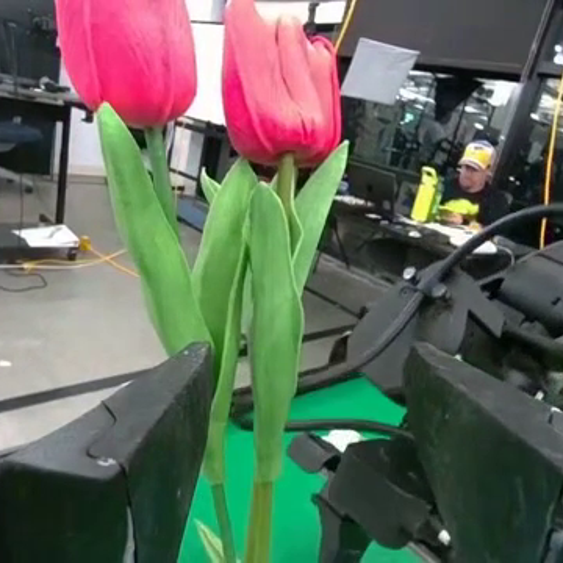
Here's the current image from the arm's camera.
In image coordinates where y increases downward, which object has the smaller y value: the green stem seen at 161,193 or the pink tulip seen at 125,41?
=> The pink tulip.
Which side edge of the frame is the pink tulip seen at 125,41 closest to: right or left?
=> Left.
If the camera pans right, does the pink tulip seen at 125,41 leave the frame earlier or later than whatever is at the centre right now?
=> Earlier.
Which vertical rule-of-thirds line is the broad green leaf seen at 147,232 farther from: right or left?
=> Right.
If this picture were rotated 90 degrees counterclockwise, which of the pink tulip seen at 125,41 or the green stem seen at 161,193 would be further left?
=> The pink tulip.
